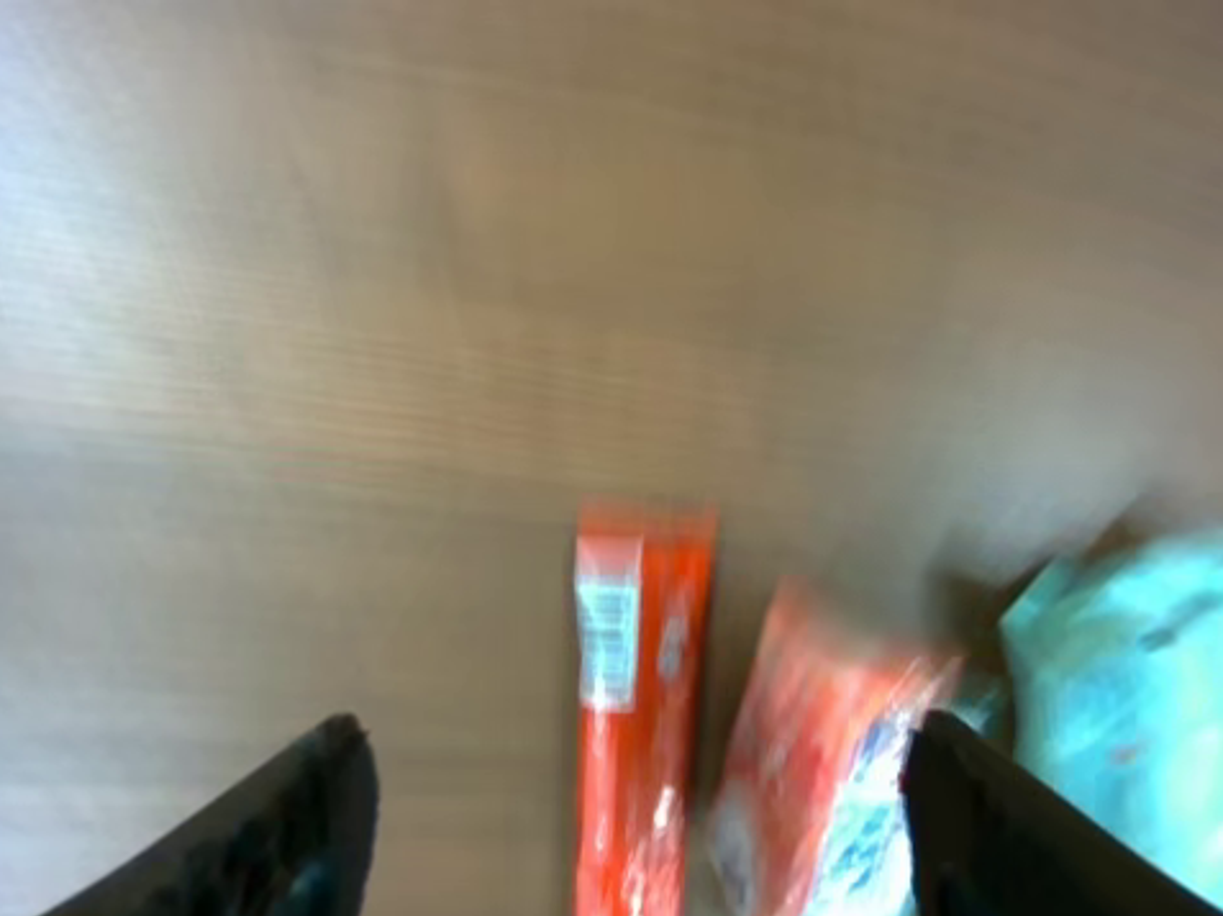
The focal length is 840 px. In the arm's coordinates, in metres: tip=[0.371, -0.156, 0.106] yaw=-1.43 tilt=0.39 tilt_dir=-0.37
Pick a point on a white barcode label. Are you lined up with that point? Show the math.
White barcode label: at (606, 599)
Going straight down, the gripper lands at: (550, 544)
Gap right in the picture ≈ 0.013 m
Gap up in the picture ≈ -0.013 m
Picture right, in the arm's axes = (cos(yaw), sin(yaw)) = (cos(-1.43), sin(-1.43)) = (0.140, -0.990)
Picture up, in the arm's axes = (-sin(yaw), cos(yaw)) = (0.990, 0.140)
Move = gap right × picture right + gap up × picture up = 0.013 × (0.140, -0.990) + (-0.013) × (0.990, 0.140) = (-0.011, -0.015) m
New position = tip + move = (0.371, -0.156) + (-0.011, -0.015) = (0.360, -0.171) m
Length of the move = √((-0.011)² + (-0.015)²) = 0.019 m
Lined up (within 0.02 m)? 0.019 < 0.02, so yes
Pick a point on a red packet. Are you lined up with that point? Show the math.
Red packet: at (639, 550)
Going straight down, the gripper lands at: (550, 544)
Gap right in the picture ≈ 0.022 m
Gap up in the picture ≈ -0.001 m
Picture right, in the arm's axes = (cos(yaw), sin(yaw)) = (cos(-1.43), sin(-1.43)) = (0.140, -0.990)
Picture up, in the arm's axes = (-sin(yaw), cos(yaw)) = (0.990, 0.140)
Move = gap right × picture right + gap up × picture up = 0.022 × (0.140, -0.990) + (-0.001) × (0.990, 0.140) = (0.002, -0.022) m
New position = tip + move = (0.371, -0.156) + (0.002, -0.022) = (0.373, -0.178) m
Length of the move = √(0.002² + (-0.022)²) = 0.022 m
Lined up (within 0.02 m)? 0.022 ≥ 0.02, so no
